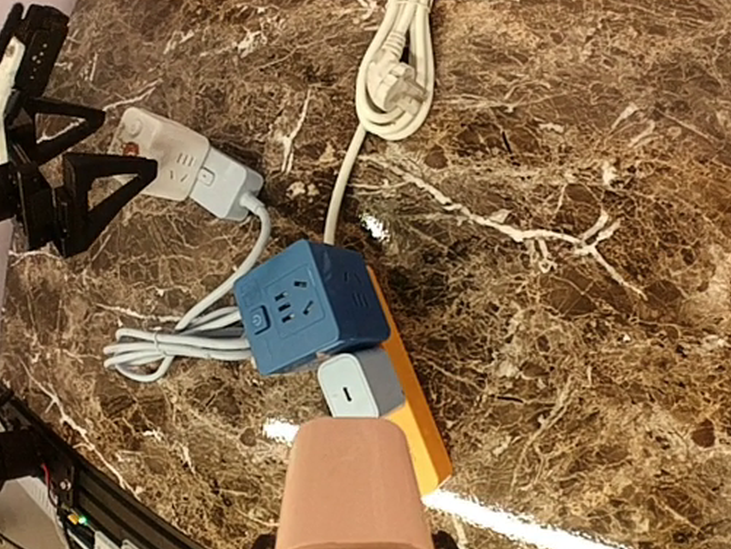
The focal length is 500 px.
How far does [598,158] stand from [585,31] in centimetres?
9.2

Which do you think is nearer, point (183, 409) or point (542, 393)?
point (542, 393)

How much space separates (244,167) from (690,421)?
1.173 ft

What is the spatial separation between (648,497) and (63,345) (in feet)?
1.946

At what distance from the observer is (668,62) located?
266mm

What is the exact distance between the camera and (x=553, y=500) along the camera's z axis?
0.279m

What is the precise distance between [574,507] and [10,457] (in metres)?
0.598

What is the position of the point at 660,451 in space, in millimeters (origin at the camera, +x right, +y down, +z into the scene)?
(179, 104, 254)

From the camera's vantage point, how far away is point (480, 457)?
303 mm

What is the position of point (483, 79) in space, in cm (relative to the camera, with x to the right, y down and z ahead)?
(8.1, -13.4, 32.1)

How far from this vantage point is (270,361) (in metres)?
0.268

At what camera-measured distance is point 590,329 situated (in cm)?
28.1

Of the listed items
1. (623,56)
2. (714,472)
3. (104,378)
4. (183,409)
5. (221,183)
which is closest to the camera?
(714,472)

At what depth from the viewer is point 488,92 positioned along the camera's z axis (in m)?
0.319

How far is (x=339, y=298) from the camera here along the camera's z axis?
0.869 ft

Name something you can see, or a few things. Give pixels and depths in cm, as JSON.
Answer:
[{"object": "pink plug", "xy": [350, 529], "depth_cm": 7.1}, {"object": "desk", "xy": [661, 319], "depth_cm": 26.2}]

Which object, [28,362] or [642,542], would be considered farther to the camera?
[28,362]

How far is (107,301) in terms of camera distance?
47.5cm
